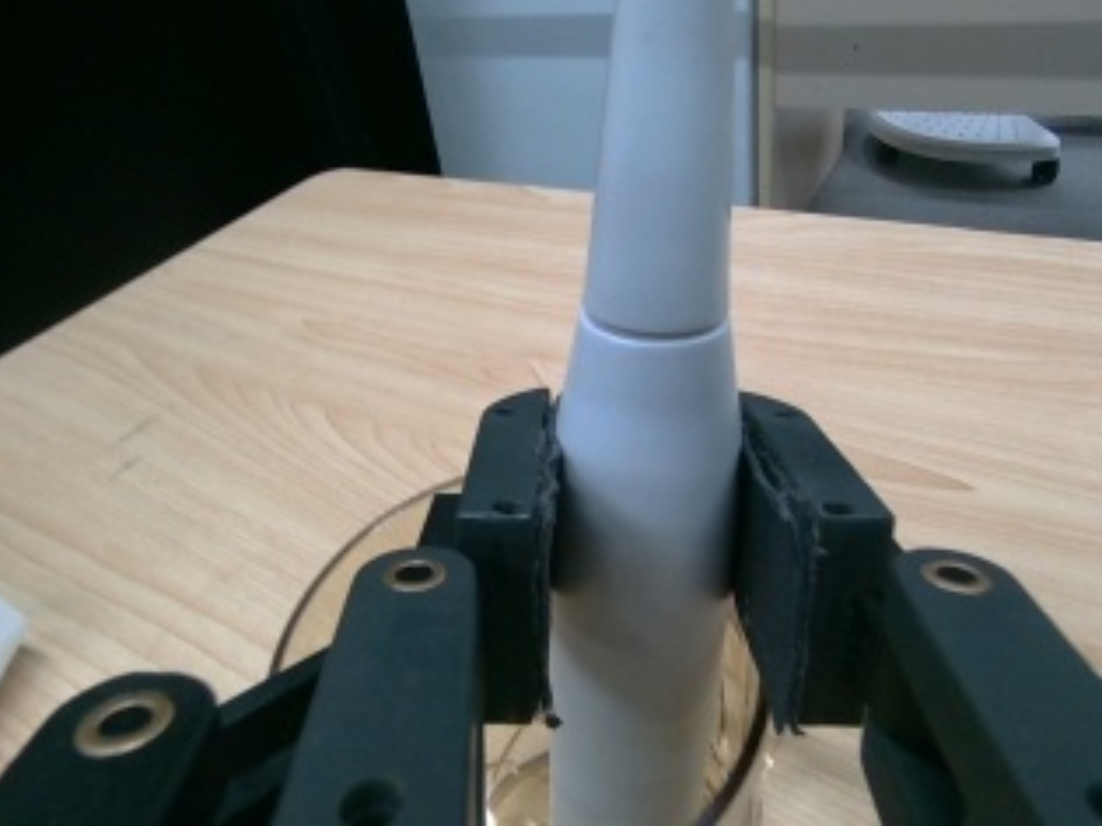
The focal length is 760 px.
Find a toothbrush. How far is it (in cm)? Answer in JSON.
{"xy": [645, 460], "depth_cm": 8.6}
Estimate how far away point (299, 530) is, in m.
0.284
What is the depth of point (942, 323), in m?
0.327
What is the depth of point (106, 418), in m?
0.365
